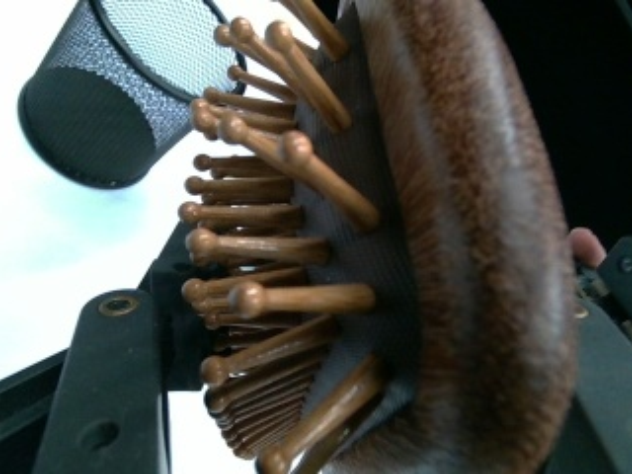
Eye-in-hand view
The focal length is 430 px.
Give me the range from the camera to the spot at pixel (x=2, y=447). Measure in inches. 2.4 in or so.
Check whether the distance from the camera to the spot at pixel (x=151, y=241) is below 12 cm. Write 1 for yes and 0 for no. 0
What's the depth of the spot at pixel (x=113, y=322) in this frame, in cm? About 7.4 cm from the camera.
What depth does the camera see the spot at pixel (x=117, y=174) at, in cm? Around 24.5 cm.
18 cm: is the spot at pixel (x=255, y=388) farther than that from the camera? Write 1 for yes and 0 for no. 0
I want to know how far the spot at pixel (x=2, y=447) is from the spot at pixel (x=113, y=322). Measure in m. Approximately 0.024 m.
